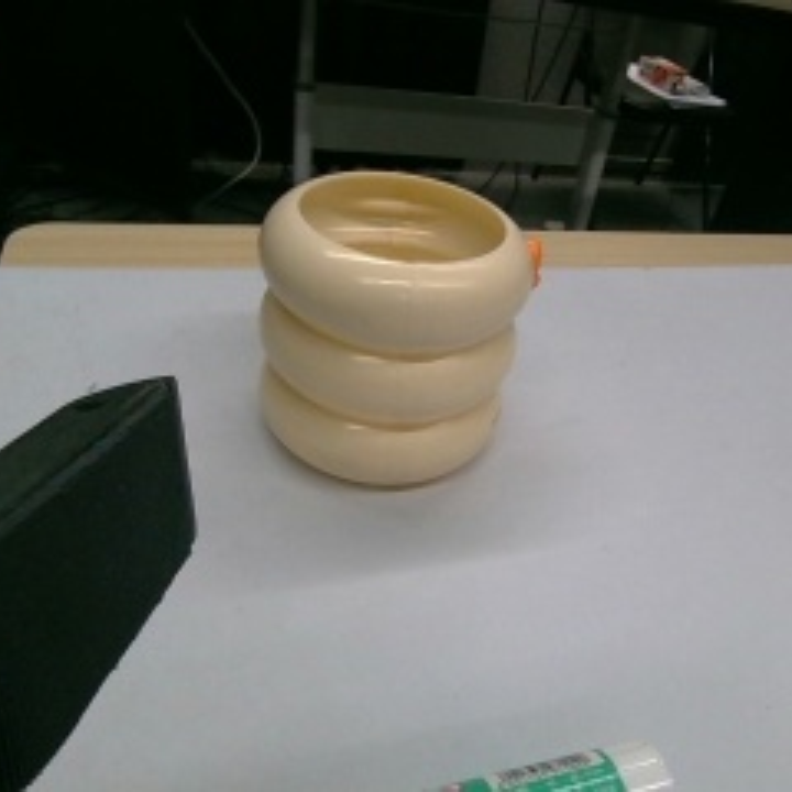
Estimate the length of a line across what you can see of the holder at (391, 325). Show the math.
Real size ≈ 13.0 cm
Edge pixels: (335, 478), (421, 180)
Apparent size = √((421 - 335)² + (478 - 180)²) = 310 px
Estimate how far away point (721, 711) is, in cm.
23.6
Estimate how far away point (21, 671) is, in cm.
6.0
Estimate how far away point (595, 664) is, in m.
0.242
